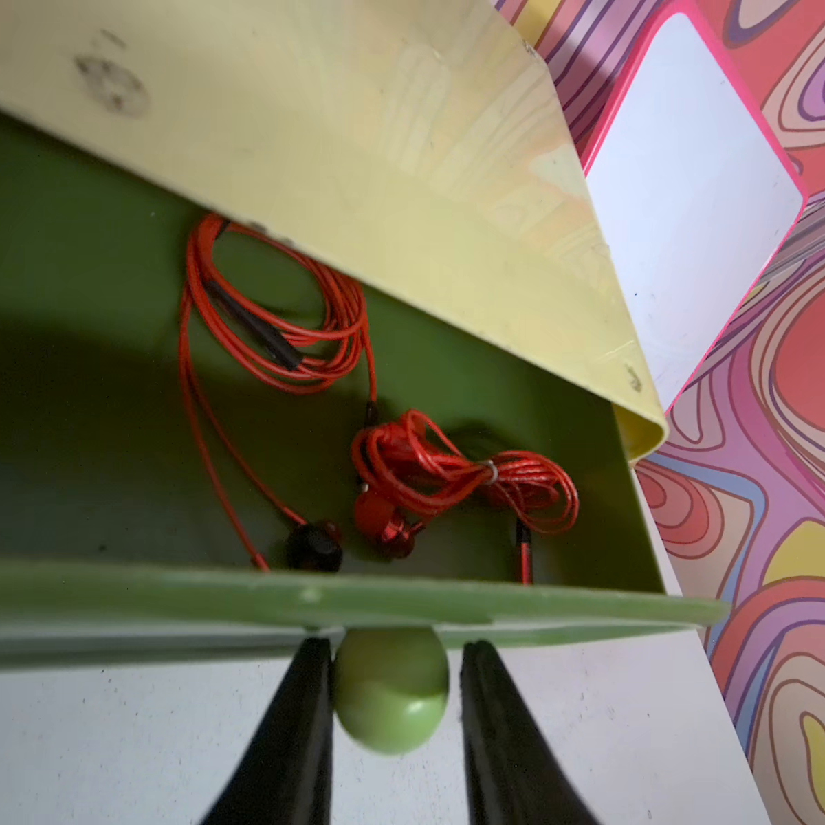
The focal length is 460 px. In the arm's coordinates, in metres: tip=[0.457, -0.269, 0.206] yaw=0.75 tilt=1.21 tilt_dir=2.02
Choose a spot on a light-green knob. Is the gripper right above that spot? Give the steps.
Light-green knob: at (392, 665)
Spot straight below the gripper: (411, 665)
Offset right in the picture: about -0.011 m
Offset up in the picture: about -0.002 m
Picture right, in the arm's axes = (cos(yaw), sin(yaw)) = (cos(0.75), sin(0.75)) = (0.732, 0.682)
Picture up, in the arm's axes = (-sin(yaw), cos(yaw)) = (-0.682, 0.732)
Move = offset right * picture right + offset up * picture up = -0.011 * (0.732, 0.682) + (-0.002) * (-0.682, 0.732) = (-0.007, -0.009) m
New position = tip + move = (0.457, -0.269) + (-0.007, -0.009) = (0.450, -0.278) m
Distance to move = sqrt((-0.007)^2 + (-0.009)^2) = 0.011 m
Lined up (within 0.02 m)? 0.011 < 0.02, so yes
